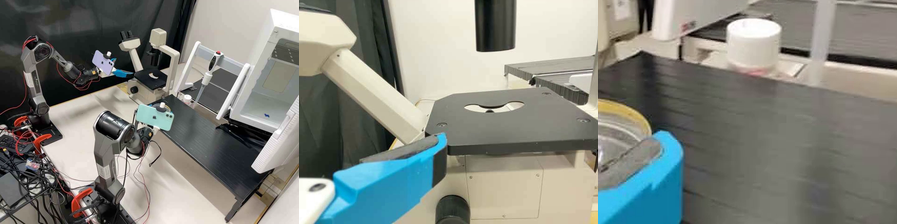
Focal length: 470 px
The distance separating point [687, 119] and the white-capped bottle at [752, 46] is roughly 0.093 metres.
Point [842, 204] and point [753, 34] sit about 0.177 metres from each other.
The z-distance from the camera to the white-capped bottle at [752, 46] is 0.356 metres.
